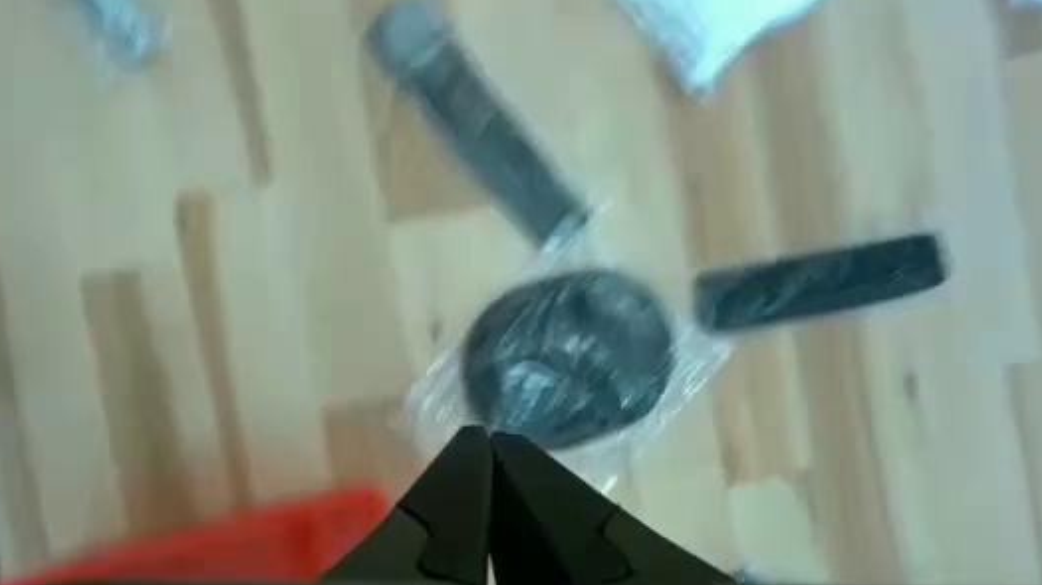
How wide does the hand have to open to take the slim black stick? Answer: 0.029 meters.
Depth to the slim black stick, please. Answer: 0.303 meters.
